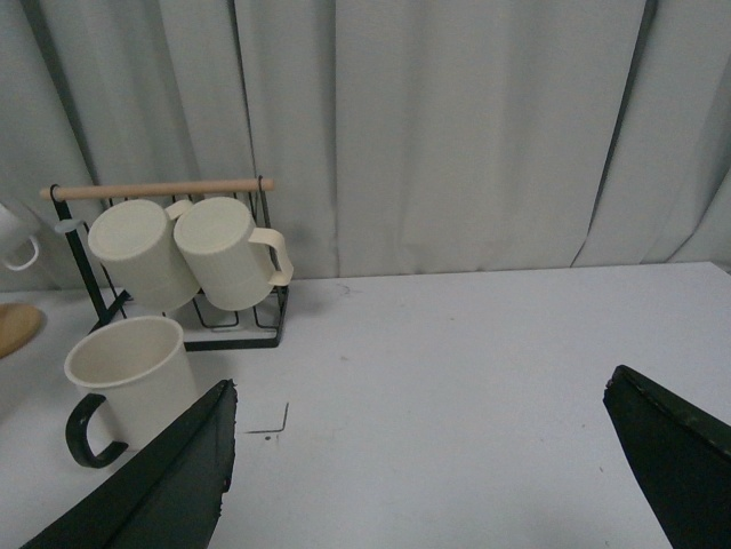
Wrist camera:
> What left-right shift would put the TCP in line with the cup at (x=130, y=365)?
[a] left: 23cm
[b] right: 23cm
a
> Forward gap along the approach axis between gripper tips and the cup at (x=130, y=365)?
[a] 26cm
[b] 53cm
a
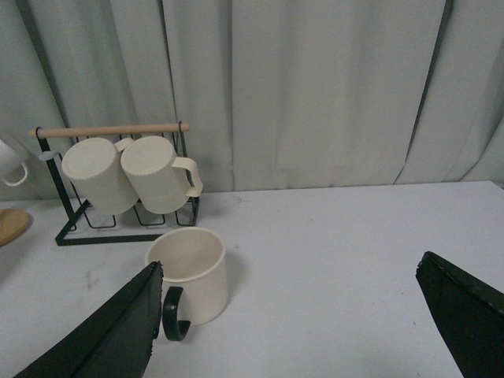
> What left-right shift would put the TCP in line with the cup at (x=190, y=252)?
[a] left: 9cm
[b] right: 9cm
a
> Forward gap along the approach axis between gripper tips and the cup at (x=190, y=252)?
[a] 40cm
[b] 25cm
b
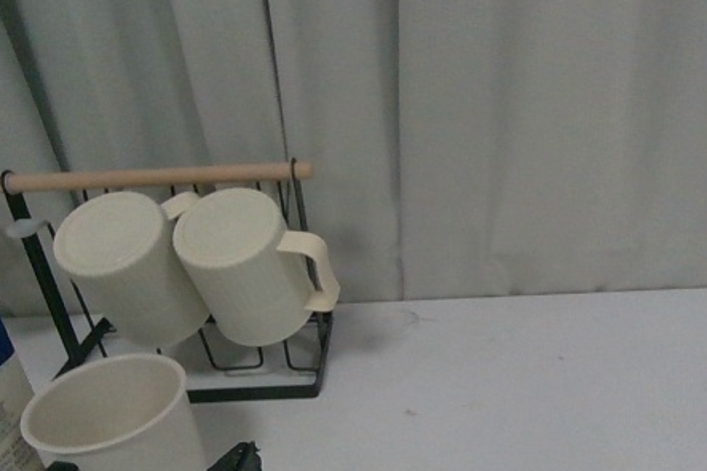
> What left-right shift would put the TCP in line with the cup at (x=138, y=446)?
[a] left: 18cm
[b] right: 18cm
a
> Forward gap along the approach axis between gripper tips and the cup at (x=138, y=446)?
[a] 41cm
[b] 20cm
b
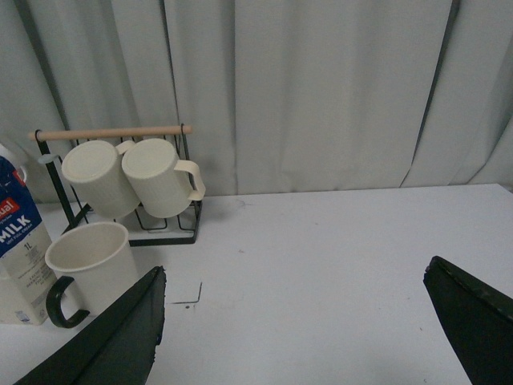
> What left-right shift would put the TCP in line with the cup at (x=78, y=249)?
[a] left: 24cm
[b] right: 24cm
a
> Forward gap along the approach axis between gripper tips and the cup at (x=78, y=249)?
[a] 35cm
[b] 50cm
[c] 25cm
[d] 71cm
c
